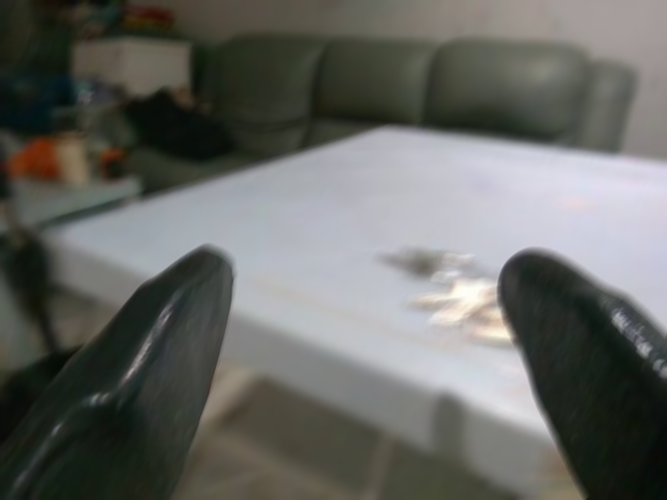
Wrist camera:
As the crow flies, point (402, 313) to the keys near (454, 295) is 1.8 in.
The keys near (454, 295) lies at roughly 11.2 in from the camera.
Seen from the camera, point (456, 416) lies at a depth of 8.2 in.
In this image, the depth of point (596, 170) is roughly 28.3 in.
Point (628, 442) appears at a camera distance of 2.5 in.
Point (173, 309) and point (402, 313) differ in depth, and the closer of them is point (173, 309).
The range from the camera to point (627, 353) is 2.5 in.
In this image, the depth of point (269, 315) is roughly 10.0 in.
